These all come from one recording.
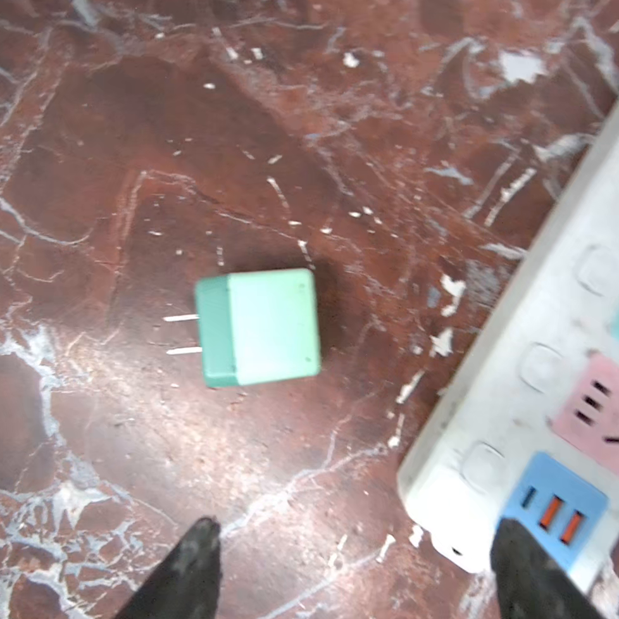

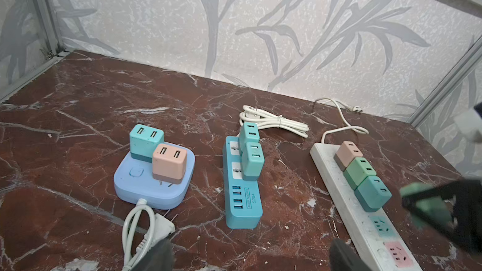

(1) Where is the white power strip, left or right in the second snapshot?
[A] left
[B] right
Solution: B
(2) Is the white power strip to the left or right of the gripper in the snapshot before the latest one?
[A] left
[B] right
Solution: B
